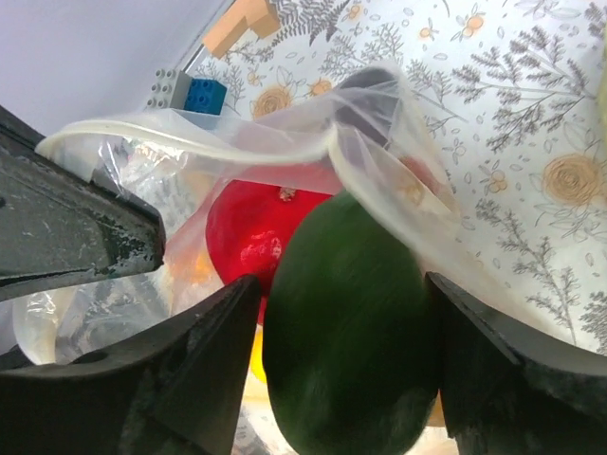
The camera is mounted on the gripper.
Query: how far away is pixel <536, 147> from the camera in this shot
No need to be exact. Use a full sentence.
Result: Pixel <536, 147> sits 30 cm from the camera.
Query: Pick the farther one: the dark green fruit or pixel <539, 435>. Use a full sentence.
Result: Comparing the dark green fruit with pixel <539, 435>, the object at greater depth is the dark green fruit.
